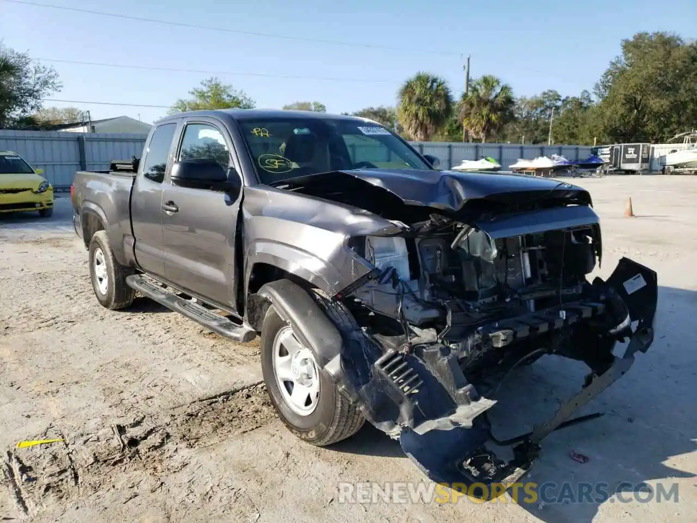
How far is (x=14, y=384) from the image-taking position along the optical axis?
429 centimetres

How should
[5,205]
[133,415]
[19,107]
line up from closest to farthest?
[133,415] → [5,205] → [19,107]

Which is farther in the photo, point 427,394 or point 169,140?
point 169,140

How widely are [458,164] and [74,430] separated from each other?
3414 centimetres

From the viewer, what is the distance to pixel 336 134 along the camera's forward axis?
4.61m

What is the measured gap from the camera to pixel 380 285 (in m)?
2.95

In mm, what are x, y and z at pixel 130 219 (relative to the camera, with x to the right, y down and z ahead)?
(-2046, -392, 5406)

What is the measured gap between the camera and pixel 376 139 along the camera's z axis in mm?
4875

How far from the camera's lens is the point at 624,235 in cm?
1101

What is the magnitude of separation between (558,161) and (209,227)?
35057 mm

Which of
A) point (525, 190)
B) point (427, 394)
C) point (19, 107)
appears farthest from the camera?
point (19, 107)

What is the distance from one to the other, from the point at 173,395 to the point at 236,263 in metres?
1.10

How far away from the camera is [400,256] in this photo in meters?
3.06

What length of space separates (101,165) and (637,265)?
24487mm

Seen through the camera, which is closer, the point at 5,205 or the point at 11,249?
the point at 11,249

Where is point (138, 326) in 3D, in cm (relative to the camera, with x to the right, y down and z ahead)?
(-210, 65, 573)

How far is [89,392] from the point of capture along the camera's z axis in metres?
4.16

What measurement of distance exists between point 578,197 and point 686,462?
165cm

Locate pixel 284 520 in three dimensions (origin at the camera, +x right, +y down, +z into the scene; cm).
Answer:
(-31, 125, 276)

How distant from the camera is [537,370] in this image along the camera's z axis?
4.54 m

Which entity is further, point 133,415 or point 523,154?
point 523,154

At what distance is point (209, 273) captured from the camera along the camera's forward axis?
13.8ft

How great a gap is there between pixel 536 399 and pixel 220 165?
9.10ft
